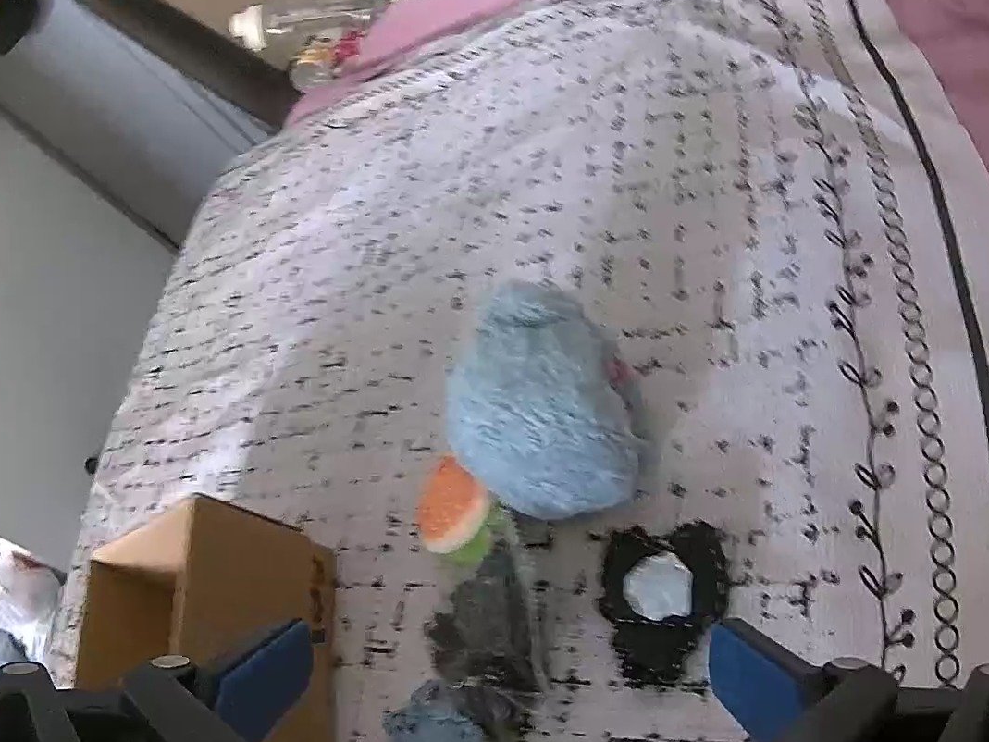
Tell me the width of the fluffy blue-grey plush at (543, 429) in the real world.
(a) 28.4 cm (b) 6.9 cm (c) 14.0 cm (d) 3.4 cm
(b)
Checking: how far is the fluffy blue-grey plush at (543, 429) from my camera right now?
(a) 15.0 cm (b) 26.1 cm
(b)
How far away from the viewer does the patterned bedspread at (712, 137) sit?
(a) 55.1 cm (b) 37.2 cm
(b)
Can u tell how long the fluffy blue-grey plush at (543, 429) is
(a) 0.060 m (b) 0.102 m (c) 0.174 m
(b)
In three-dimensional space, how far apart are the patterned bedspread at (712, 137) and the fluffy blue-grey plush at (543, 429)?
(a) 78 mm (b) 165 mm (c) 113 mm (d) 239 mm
(d)
